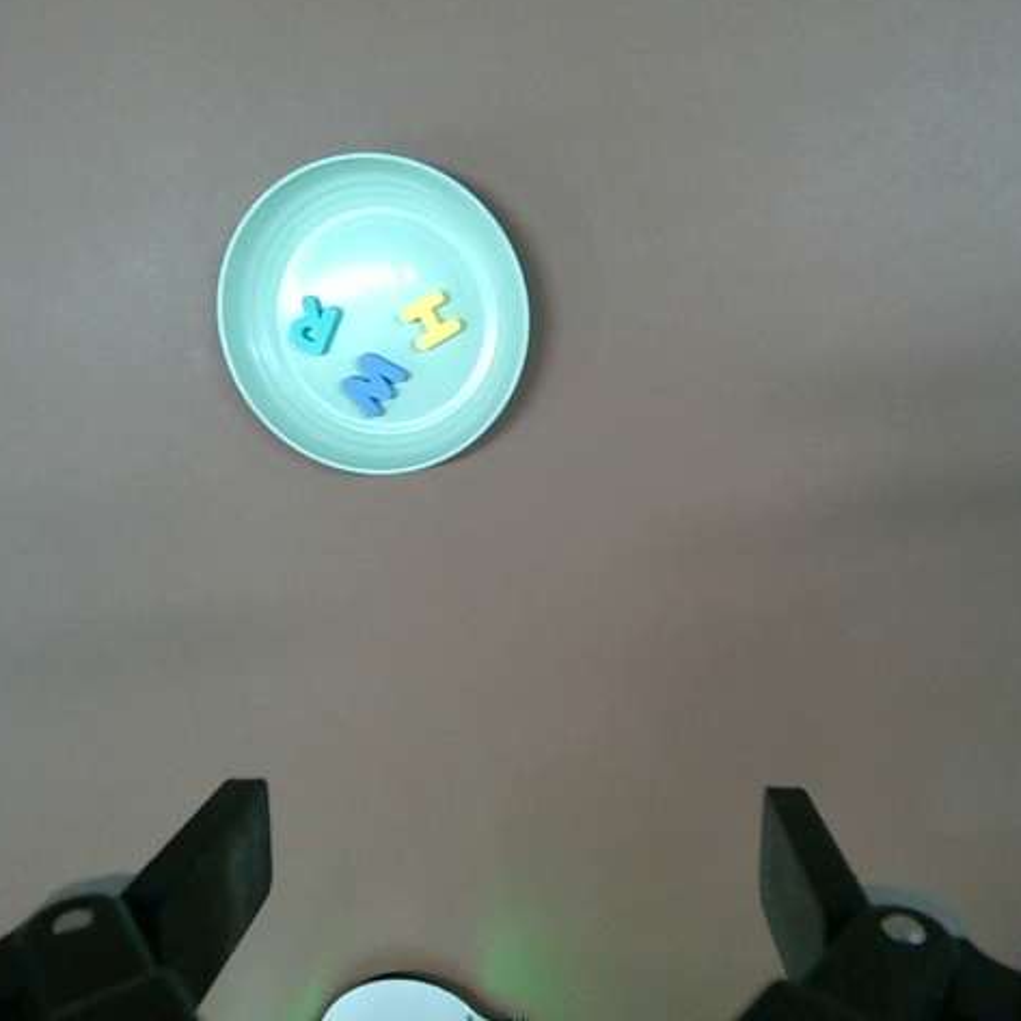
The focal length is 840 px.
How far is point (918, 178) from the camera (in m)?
0.530
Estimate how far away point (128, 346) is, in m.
0.563
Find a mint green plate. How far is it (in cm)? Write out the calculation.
Position in the image: (374, 221)
Edges: (373, 154), (373, 473)
Apparent size = 473 - 154 = 319 px
Real size ≈ 20.0 cm
Depth = focal length × real size / apparent size = 840 × 20.0 / 319 = 52.7 cm
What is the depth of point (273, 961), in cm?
68.3
